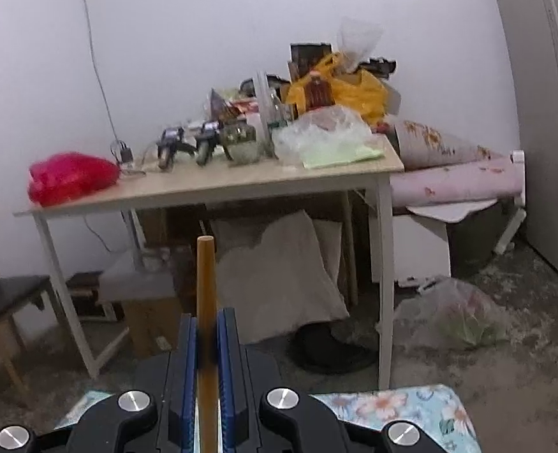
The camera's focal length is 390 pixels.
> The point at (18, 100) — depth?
around 162.6 cm
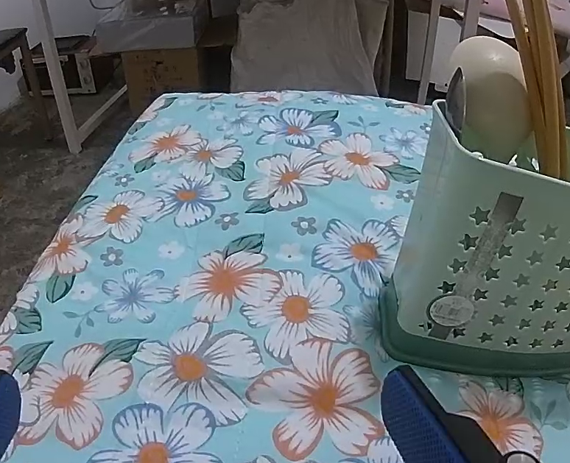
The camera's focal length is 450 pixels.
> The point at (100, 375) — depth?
around 22.2 cm
